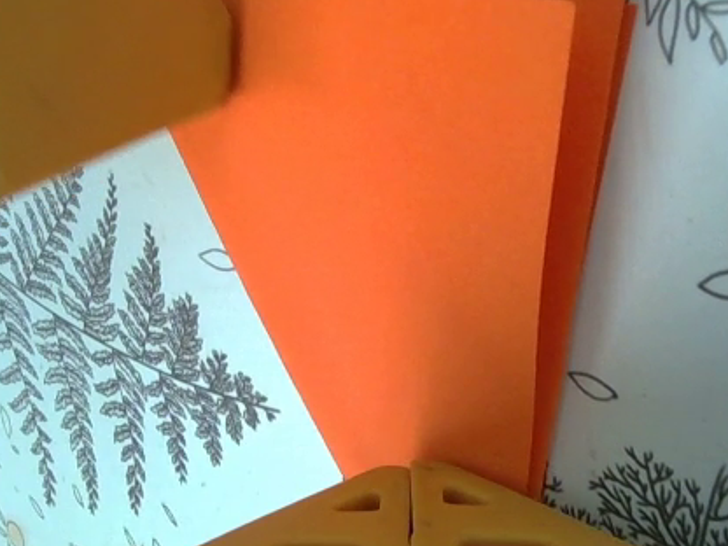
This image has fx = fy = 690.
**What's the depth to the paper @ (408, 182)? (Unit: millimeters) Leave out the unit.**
84

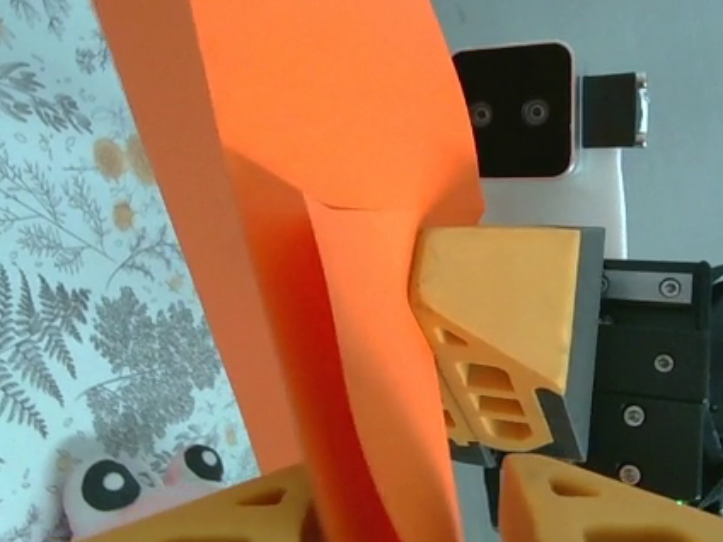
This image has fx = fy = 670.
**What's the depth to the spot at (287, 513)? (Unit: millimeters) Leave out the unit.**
76

